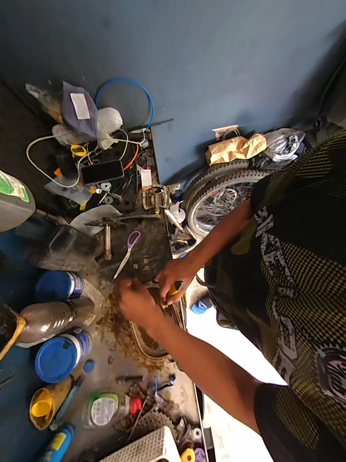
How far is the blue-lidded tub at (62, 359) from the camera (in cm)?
46.4
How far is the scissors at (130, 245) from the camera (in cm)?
58.6
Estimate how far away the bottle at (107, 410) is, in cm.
45.8
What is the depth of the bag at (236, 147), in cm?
87.7
